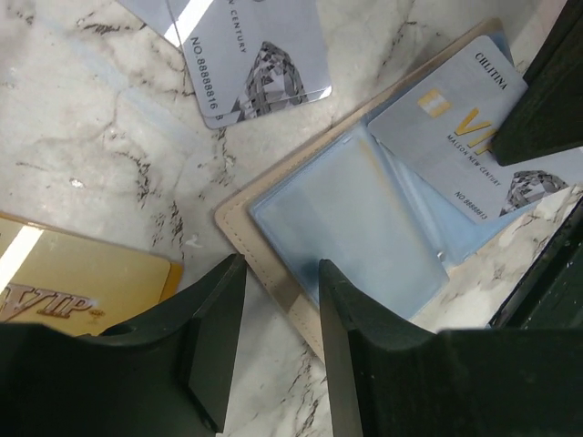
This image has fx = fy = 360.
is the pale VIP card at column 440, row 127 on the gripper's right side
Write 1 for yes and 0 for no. 1
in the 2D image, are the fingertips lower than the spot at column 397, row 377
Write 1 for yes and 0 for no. 0.
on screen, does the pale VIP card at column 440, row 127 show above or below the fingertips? In the shot, the pale VIP card at column 440, row 127 is above the fingertips.
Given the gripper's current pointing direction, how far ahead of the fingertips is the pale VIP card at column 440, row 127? That'd be 4.3 centimetres.
